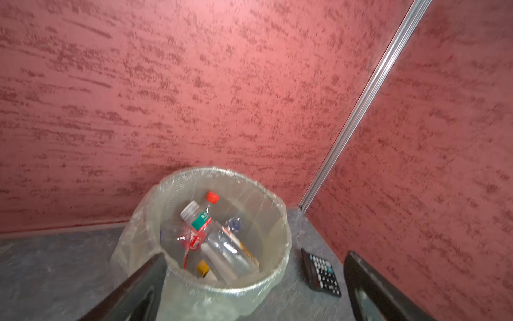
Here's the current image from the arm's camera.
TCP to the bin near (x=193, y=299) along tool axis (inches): 2.5
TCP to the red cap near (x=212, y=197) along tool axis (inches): 11.5
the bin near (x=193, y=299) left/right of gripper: left
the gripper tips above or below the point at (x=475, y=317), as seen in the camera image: above
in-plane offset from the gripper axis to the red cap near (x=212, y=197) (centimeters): left: 9.7, down: 18.6
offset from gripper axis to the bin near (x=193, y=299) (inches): left: 2.9, down: 5.9
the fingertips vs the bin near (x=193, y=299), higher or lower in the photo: higher
